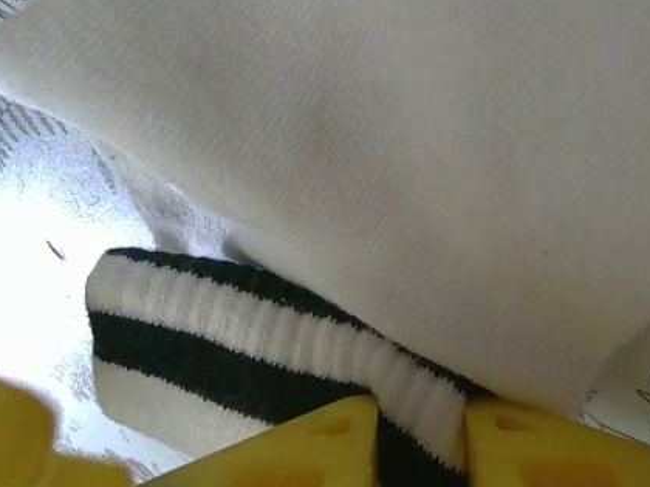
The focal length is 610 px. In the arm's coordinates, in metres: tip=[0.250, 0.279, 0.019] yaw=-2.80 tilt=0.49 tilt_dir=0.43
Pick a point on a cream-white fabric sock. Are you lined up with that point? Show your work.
Cream-white fabric sock: pixel (499, 71)
Going straight down, the gripper lands at: (423, 421)
Offset right in the picture ≈ 0.006 m
Offset up in the picture ≈ 0.054 m
Picture right, in the arm's axes = (cos(yaw), sin(yaw)) = (cos(-2.80), sin(-2.80)) = (-0.942, -0.335)
Picture up, in the arm's axes = (-sin(yaw), cos(yaw)) = (0.335, -0.942)
Move = offset right * picture right + offset up * picture up = 0.006 * (-0.942, -0.335) + 0.054 * (0.335, -0.942) = (0.012, -0.053) m
New position = tip + move = (0.250, 0.279) + (0.012, -0.053) = (0.262, 0.226) m
Distance to move = sqrt(0.012^2 + (-0.053)^2) = 0.054 m
Lined up (within 0.02 m)? 0.054 >= 0.02, so no
